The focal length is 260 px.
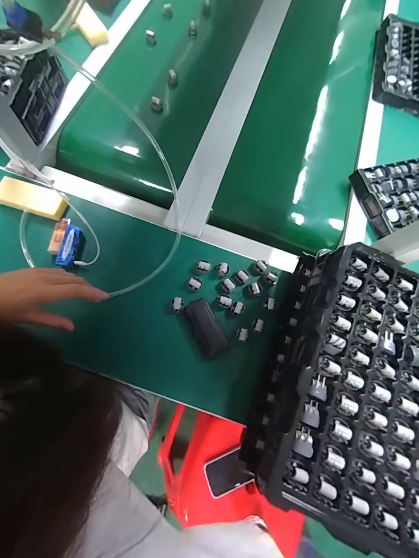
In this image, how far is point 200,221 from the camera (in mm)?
541

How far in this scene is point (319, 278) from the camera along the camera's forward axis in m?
0.420

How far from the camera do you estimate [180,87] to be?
117.4 centimetres

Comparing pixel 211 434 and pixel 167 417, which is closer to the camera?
pixel 211 434

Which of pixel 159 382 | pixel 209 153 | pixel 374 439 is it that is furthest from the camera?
pixel 209 153

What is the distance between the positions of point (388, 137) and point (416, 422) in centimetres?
75.3

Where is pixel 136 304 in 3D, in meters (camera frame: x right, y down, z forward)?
(-0.136, 0.044, 0.478)

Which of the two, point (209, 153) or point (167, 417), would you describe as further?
point (167, 417)

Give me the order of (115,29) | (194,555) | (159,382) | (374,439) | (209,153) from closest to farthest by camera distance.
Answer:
(194,555)
(374,439)
(159,382)
(209,153)
(115,29)

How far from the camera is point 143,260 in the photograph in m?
0.511

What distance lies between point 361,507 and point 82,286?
42.8 cm

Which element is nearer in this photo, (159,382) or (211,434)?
(159,382)

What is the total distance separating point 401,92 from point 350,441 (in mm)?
874

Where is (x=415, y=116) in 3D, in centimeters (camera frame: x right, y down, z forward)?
(57.4, -45.6, 70.7)

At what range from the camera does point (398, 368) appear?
366 millimetres

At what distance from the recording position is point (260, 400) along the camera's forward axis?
43.4cm

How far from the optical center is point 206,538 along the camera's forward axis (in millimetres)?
273

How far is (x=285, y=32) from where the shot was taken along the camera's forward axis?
2.576ft

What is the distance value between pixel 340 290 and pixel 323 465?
0.223 metres

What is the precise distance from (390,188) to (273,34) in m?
0.603

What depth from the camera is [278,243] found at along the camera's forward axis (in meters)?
0.595

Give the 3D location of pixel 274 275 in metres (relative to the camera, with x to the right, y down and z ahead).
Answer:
(0.126, -0.009, 0.510)

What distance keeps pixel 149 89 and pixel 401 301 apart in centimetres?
75.4
